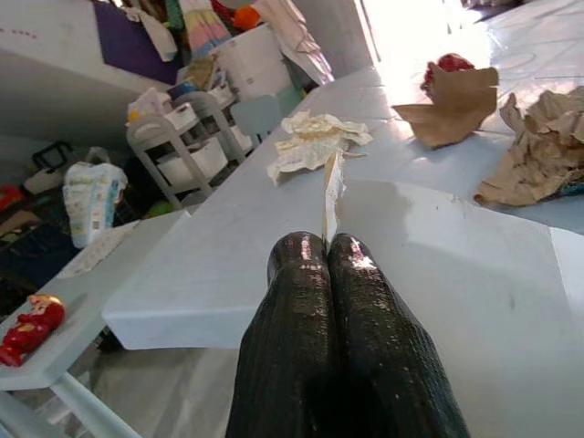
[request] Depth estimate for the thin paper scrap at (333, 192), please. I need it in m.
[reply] About 0.102 meters.
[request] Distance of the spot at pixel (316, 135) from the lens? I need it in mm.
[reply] About 432 millimeters.
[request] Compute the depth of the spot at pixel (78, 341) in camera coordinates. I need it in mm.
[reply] About 914 millimeters.
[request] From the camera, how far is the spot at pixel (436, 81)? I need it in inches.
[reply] About 14.0 inches.
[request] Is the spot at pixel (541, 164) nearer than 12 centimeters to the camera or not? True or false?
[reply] False.
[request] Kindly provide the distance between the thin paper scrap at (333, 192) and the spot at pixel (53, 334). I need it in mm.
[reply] About 1130 millimeters.
